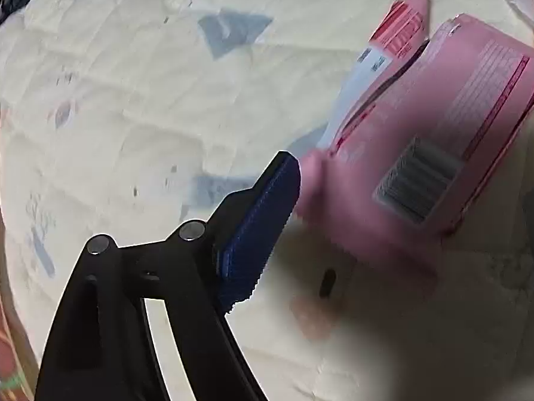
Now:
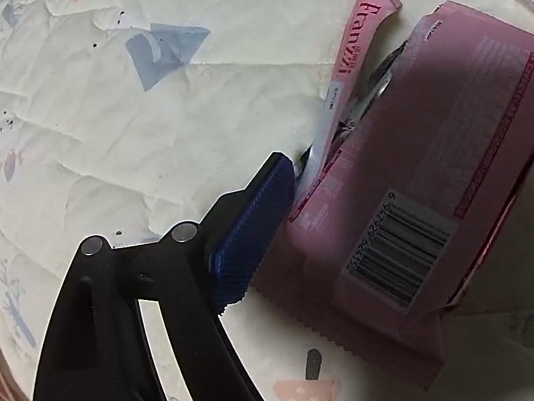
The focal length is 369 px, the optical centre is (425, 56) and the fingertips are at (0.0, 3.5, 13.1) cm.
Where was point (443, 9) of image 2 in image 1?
[459, 19]
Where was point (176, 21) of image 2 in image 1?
[244, 8]
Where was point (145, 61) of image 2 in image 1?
[215, 37]
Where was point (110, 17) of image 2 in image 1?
out of view
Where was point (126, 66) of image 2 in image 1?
[197, 39]
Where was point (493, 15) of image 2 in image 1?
[499, 28]
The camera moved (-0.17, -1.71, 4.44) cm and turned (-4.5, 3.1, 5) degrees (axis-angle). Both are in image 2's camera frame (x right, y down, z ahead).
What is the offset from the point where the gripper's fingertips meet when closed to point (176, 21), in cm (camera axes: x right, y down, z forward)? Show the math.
Same point in image 1: (244, 8)
Lens distortion: too large to triangulate
Depth by eye ≈ 14.9 cm
Right of the camera ≈ -12.1 cm
Down from the camera ≈ -1.7 cm
From the fingertips = (right, down, depth) − fingertips = (-12.1, -1.7, 14.9) − (0.0, 3.5, 13.1) = (-12.1, -5.2, 1.8) cm
Between the fingers? no
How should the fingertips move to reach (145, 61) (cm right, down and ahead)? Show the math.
Same point in image 1: (215, 37)
Lens distortion: too large to triangulate
Depth by eye ≈ 13.8 cm
Right of the camera ≈ -13.3 cm
Down from the camera ≈ 0.2 cm
From the fingertips = (right, down, depth) − fingertips = (-13.3, 0.2, 13.8) − (0.0, 3.5, 13.1) = (-13.3, -3.3, 0.7) cm
Between the fingers? no
